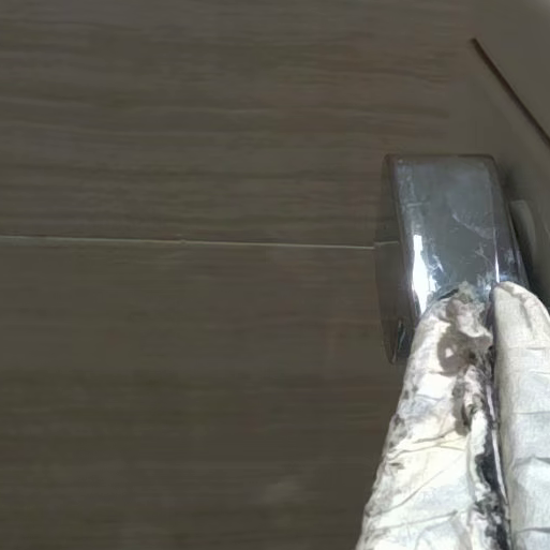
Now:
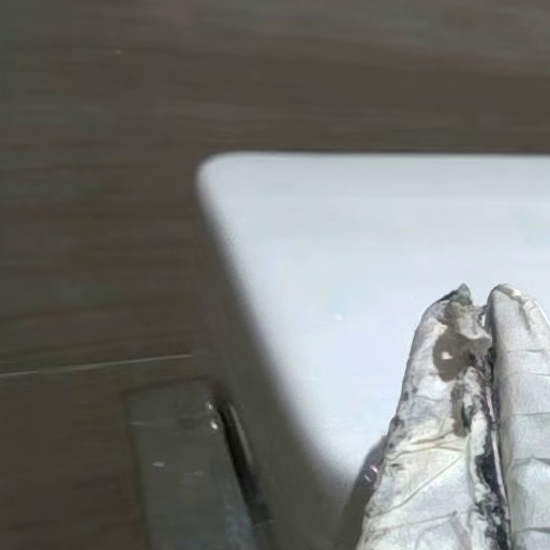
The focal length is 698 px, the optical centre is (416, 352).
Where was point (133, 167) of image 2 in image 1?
out of view
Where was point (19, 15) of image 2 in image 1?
out of view
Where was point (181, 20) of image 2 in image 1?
out of view
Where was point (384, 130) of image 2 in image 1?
out of view
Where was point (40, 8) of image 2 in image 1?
out of view
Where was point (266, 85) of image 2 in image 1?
out of view
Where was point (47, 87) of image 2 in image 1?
out of view
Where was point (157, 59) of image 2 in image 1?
out of view
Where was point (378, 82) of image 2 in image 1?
out of view
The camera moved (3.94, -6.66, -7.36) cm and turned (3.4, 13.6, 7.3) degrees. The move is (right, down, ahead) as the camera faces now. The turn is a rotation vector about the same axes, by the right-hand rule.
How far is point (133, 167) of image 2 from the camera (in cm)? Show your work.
Same point in image 1: out of view, so can't triangulate
Depth by eye ≈ 34.4 cm
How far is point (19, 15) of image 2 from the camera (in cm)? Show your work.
Same point in image 1: out of view, so can't triangulate
Depth by eye ≈ 28.7 cm
